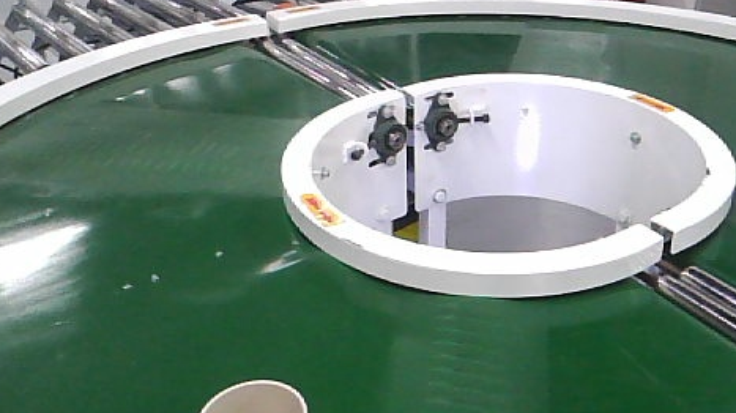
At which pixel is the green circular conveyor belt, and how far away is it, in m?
(104, 264), 0.936 m
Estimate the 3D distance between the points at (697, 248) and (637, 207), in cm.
35.7
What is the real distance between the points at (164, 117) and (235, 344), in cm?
64.0
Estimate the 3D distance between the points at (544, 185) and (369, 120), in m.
0.367
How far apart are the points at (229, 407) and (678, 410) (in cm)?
40.3
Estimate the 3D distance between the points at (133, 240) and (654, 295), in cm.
63.9
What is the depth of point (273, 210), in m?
1.021
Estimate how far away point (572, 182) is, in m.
1.390
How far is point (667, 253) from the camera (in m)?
0.919
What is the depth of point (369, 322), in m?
0.826
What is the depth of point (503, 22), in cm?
185.8
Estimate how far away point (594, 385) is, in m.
0.743
